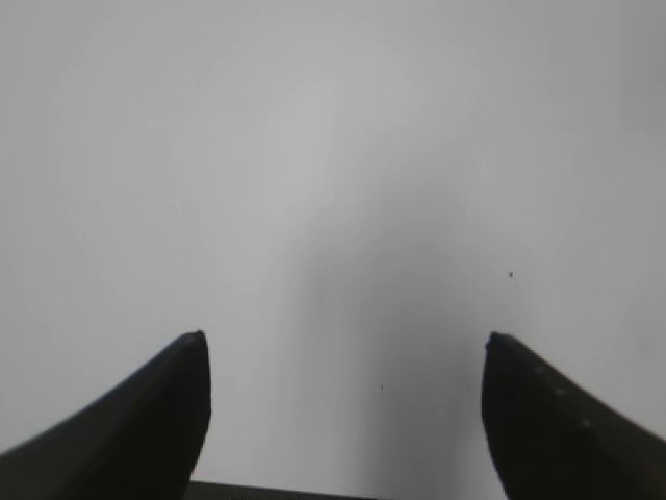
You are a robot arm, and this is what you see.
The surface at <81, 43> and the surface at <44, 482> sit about 33.7 cm from each other.
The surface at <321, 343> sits 33.9 cm from the camera.
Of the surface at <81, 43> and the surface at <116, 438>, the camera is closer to the surface at <116, 438>.
